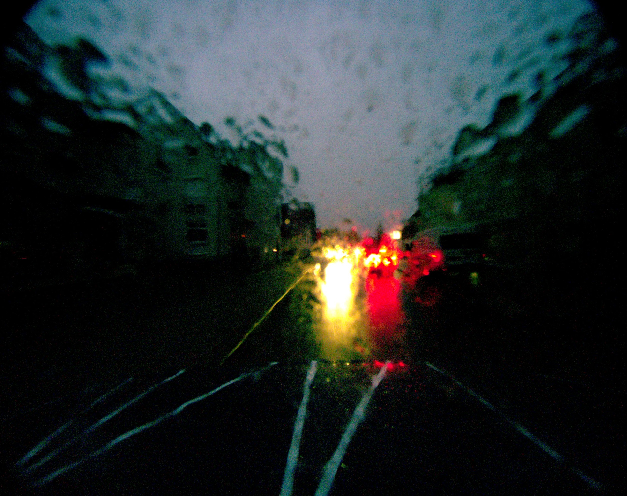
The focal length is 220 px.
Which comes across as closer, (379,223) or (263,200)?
(263,200)

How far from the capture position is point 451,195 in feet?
61.2

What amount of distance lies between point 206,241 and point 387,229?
33.3m

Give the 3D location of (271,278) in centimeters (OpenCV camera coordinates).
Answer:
(-244, 156, 1226)

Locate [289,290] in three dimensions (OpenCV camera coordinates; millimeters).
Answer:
(-1008, 1634, 8913)

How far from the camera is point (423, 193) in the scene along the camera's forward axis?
2503 centimetres

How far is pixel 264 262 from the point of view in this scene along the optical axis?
792 inches

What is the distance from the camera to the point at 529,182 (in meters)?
10.6

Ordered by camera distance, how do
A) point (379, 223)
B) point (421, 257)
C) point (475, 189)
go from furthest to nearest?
point (379, 223), point (475, 189), point (421, 257)

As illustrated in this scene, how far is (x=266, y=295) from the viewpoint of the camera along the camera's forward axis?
7.85m

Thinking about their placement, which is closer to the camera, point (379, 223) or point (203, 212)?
point (203, 212)

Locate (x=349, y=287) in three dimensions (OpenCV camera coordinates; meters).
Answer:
(1.48, 1.57, 9.36)

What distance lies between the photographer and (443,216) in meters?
20.1

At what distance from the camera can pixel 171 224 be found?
16885 millimetres

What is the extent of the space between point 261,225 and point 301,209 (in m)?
17.4

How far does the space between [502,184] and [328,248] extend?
35.6 m

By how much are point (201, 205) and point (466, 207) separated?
19556 millimetres

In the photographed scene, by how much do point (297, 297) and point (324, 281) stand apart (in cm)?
349

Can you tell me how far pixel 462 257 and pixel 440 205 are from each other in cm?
1291

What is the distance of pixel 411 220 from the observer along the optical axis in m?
61.9

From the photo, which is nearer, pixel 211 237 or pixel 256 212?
pixel 211 237

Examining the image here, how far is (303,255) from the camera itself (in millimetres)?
33015

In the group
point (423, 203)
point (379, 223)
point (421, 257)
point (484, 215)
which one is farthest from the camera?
point (379, 223)
